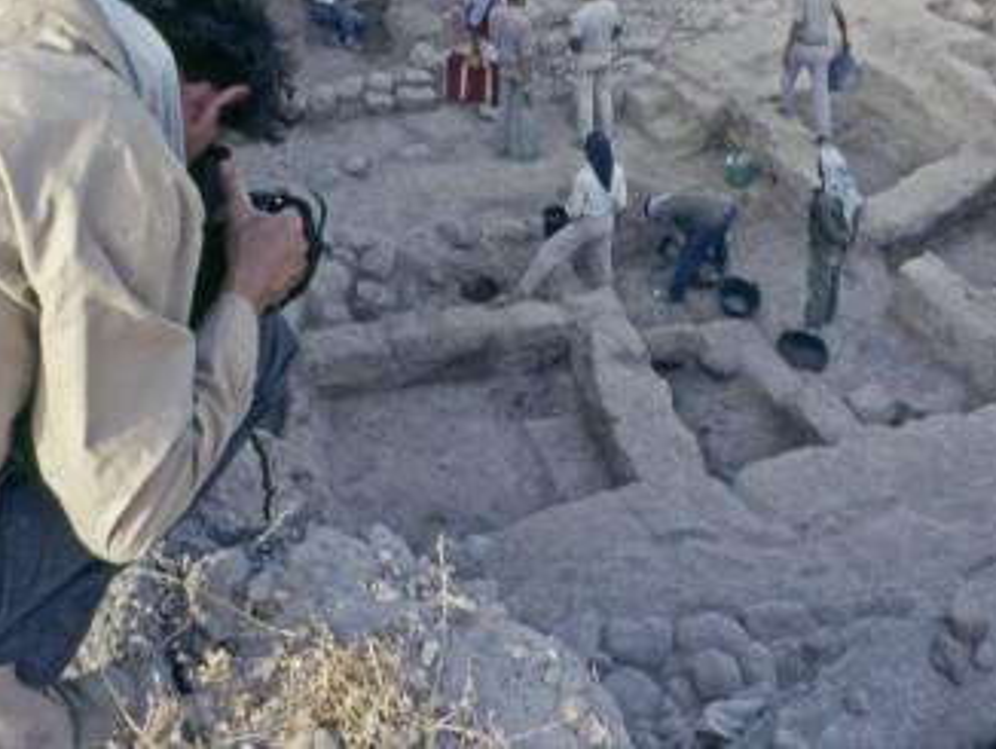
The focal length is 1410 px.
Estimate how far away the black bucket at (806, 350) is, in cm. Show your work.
Opposite edges: (776, 350), (829, 350)
Real span ≈ 28.0 cm
Apparent span = 829 − 776 = 53 px
Depth = focal length × real span / apparent span = 1410 × 28.0 / 53 = 744.9 cm
